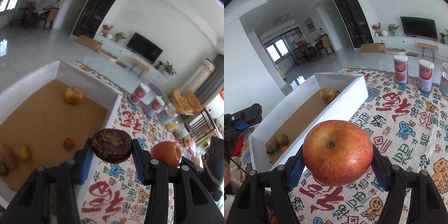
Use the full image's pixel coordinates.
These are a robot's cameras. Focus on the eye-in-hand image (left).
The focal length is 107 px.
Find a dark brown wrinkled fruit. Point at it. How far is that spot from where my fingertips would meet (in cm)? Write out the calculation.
Where the fingertips would meet: at (111, 141), depth ≈ 13.1 cm
Dark brown wrinkled fruit: at (111, 145), depth ≈ 10.1 cm
Forward = object depth - fingertip depth = 10.1 - 13.1 = -3.0 cm
Right of the fingertips ≈ 0.0 cm
Down from the fingertips ≈ -0.4 cm
Total distance = √(forward² + right² + down²) = √((-3.0)² + 0.0² + (-0.4)²) = 3.0 cm
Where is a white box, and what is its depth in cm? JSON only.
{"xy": [113, 107], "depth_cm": 35.0}
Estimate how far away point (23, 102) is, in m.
0.277
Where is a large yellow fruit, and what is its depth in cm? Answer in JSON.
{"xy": [74, 95], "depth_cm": 36.0}
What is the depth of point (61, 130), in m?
0.306
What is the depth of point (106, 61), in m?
2.241
